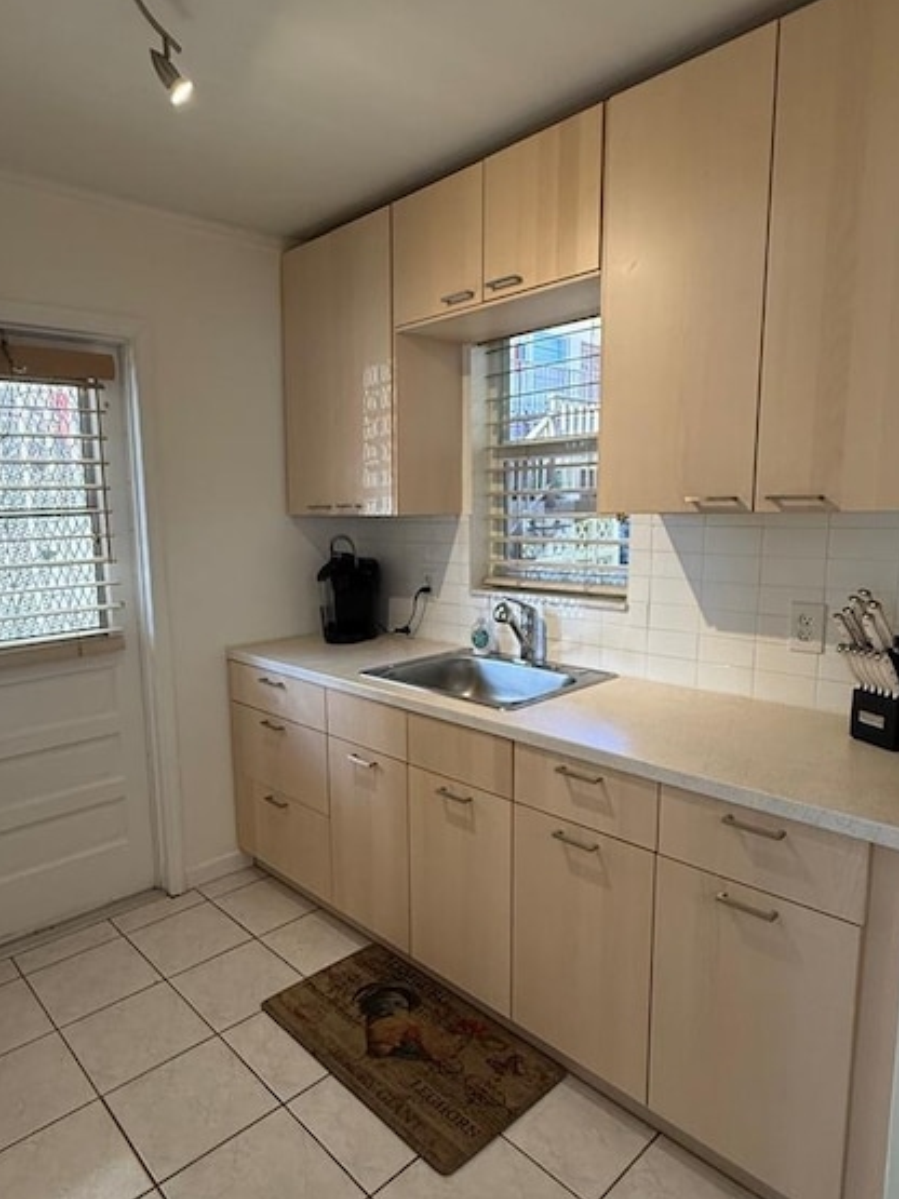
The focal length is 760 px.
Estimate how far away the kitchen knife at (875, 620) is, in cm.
169.5
